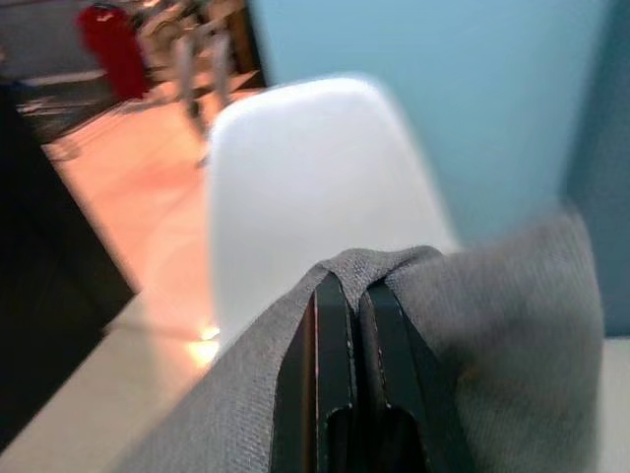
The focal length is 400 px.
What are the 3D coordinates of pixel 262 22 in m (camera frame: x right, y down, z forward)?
(-0.073, -0.286, 0.549)

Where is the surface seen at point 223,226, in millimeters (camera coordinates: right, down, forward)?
(-131, -7, 575)

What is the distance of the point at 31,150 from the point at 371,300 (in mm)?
1199

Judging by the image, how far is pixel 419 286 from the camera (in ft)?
0.314

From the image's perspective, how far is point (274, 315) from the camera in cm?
11.9

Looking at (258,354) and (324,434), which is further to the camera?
(258,354)

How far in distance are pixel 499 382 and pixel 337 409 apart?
50 millimetres

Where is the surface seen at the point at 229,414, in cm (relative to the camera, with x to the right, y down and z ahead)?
(-2.0, 4.3, 9.4)

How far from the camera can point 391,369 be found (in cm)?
7.1

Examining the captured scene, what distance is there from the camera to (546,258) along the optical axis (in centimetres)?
9.0

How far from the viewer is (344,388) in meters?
0.068

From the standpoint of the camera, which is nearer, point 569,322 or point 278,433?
point 278,433

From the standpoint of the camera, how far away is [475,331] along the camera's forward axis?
0.091m

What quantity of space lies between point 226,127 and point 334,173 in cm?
16.0

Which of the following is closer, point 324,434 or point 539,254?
point 324,434

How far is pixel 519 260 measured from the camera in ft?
0.300

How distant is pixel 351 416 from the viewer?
6.5 centimetres

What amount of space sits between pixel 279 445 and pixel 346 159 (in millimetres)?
520

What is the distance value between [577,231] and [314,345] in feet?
0.229

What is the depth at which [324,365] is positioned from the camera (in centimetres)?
7.2
